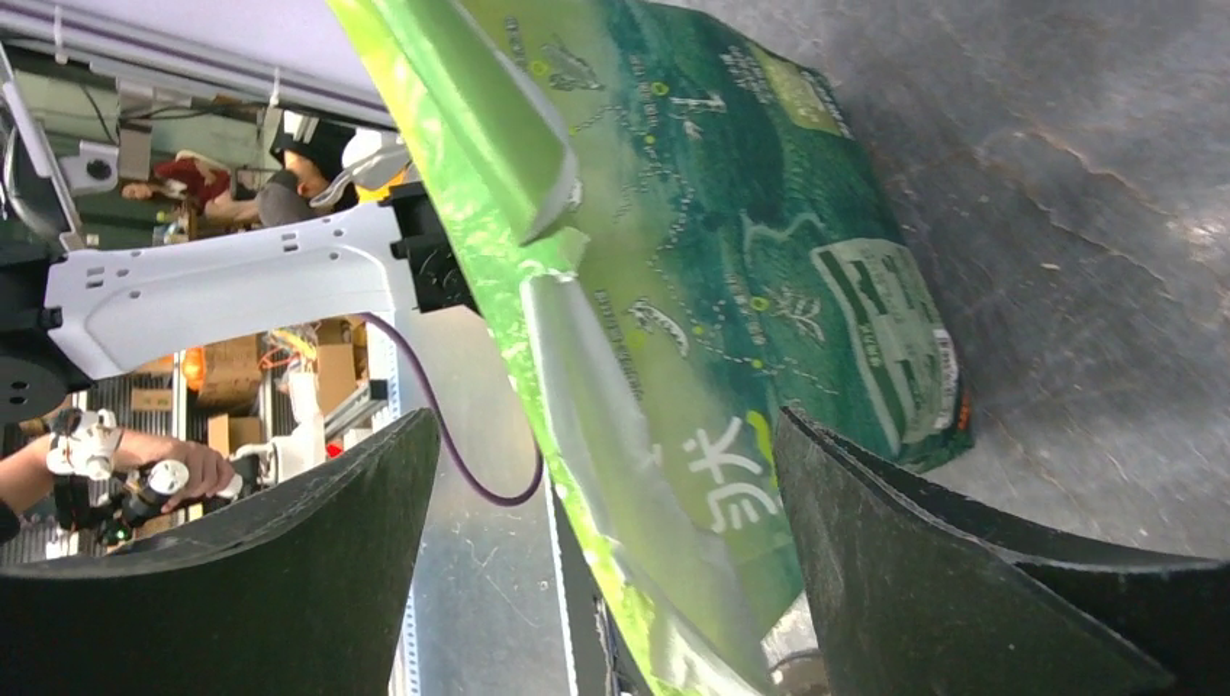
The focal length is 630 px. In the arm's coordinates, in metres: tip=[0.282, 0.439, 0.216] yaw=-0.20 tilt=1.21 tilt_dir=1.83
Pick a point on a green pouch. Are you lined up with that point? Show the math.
Green pouch: pixel (689, 267)
Where the gripper would land if lowered vertically: (669, 422)
Offset right in the picture ~ -0.007 m, after correcting for the viewing angle (in raw pixels, the point is right of the landing spot)
Offset up in the picture ~ 0.045 m
Picture right, in the arm's axes = (cos(yaw), sin(yaw)) = (cos(-0.20), sin(-0.20)) = (0.980, -0.199)
Picture up, in the arm's axes = (-sin(yaw), cos(yaw)) = (0.199, 0.980)
Move = offset right * picture right + offset up * picture up = -0.007 * (0.980, -0.199) + 0.045 * (0.199, 0.980) = (0.002, 0.045) m
New position = tip + move = (0.282, 0.439) + (0.002, 0.045) = (0.284, 0.484) m
Length of the move = sqrt(0.002**2 + 0.045**2) = 0.045 m
Lined up (within 0.02 m)? 0.045 >= 0.02, so no
